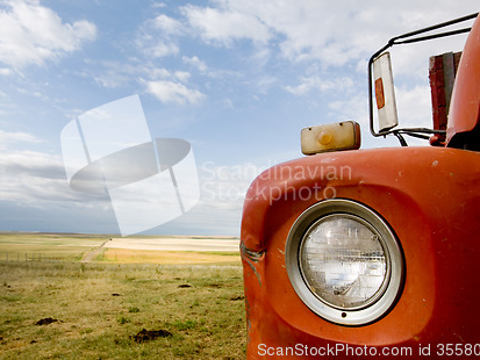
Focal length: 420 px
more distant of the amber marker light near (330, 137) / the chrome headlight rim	the amber marker light
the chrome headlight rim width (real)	245 millimetres
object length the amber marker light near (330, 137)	138 millimetres
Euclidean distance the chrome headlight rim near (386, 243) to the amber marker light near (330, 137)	298 millimetres
